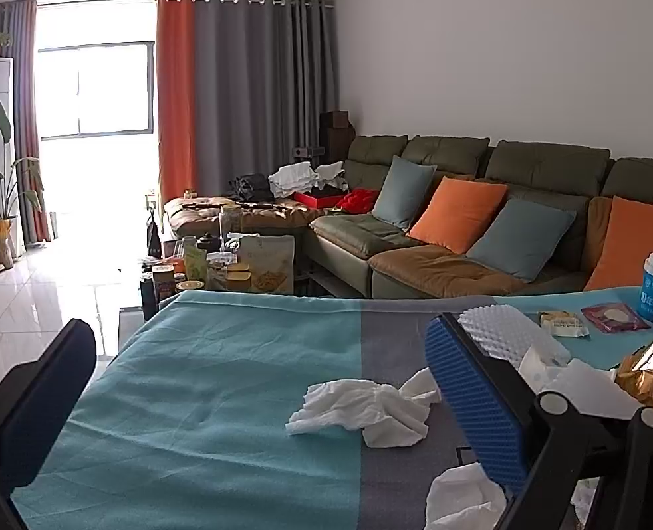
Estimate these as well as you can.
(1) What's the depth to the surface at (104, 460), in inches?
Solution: 8.4 inches
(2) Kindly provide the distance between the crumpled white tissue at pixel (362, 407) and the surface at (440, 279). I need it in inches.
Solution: 49.0 inches
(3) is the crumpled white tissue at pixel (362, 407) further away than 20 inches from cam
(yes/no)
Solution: No
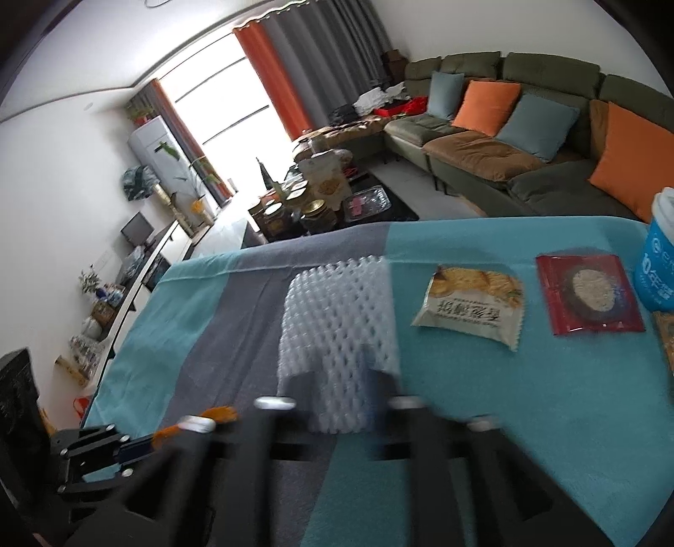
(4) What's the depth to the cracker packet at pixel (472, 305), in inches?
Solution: 5.3 inches
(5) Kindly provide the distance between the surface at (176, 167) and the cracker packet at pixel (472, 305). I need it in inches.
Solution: 134.6 inches
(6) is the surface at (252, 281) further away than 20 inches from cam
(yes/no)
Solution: No
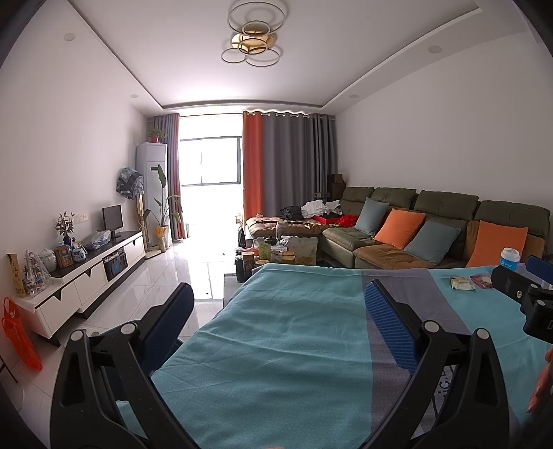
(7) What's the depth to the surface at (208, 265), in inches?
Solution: 95.2 inches
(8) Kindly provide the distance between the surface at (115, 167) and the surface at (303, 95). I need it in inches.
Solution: 116.5 inches
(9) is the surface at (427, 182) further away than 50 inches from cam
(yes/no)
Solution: Yes
